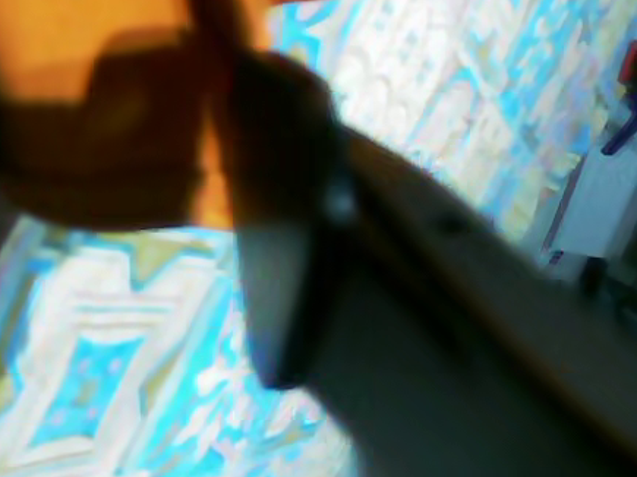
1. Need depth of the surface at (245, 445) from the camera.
Around 27.8 cm
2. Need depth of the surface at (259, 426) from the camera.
Around 28.3 cm
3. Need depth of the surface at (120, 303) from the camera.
Around 16.7 cm
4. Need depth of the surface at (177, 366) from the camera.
Around 20.5 cm
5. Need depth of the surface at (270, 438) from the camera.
Around 30.0 cm
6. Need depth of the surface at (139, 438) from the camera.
Around 20.5 cm
